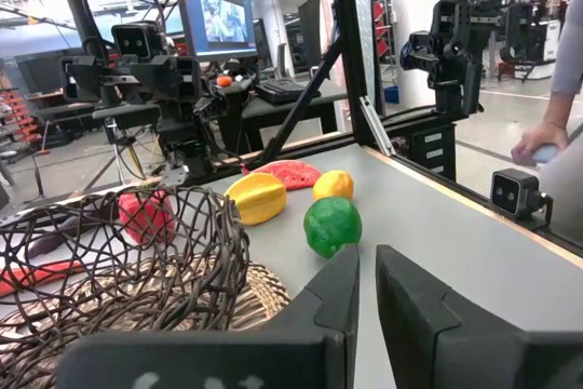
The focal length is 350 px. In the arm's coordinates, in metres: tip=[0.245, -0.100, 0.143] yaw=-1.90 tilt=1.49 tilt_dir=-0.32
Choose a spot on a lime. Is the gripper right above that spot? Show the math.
Lime: pixel (333, 225)
Going straight down, the gripper lands: below the picture
Offset right in the picture ≈ -0.029 m
Offset up in the picture ≈ 0.205 m
Picture right, in the arm's axes = (cos(yaw), sin(yaw)) = (cos(-1.90), sin(-1.90)) = (-0.323, -0.946)
Picture up, in the arm's axes = (-sin(yaw), cos(yaw)) = (0.946, -0.323)
Move = offset right × picture right + offset up × picture up = -0.029 × (-0.323, -0.946) + 0.205 × (0.946, -0.323) = (0.203, -0.039) m
Goal = tip + move = (0.245, -0.100) + (0.203, -0.039) = (0.448, -0.139) m
Distance to move = √(0.203² + (-0.039)²) = 0.207 m
Lined up (within 0.02 m)? 0.207 ≥ 0.02, so no
